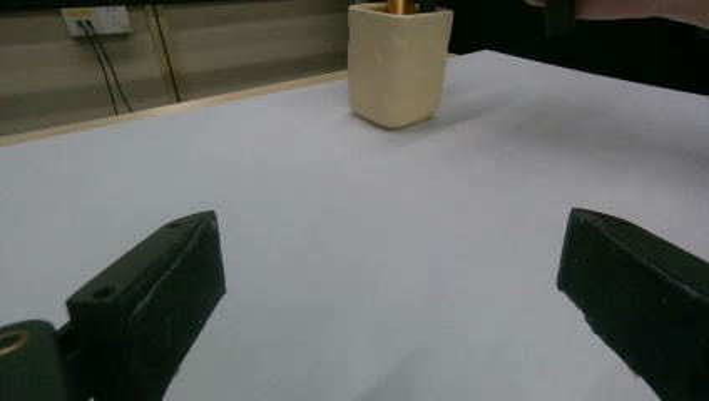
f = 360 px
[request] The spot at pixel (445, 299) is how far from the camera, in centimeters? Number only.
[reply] 20
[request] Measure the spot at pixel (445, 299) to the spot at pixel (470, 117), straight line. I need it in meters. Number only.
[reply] 0.27
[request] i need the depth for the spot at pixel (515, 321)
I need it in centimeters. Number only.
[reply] 19
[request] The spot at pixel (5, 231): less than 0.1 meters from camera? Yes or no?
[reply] No.
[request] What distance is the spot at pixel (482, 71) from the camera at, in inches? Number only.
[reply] 22
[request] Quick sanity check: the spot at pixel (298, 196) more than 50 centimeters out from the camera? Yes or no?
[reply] No.
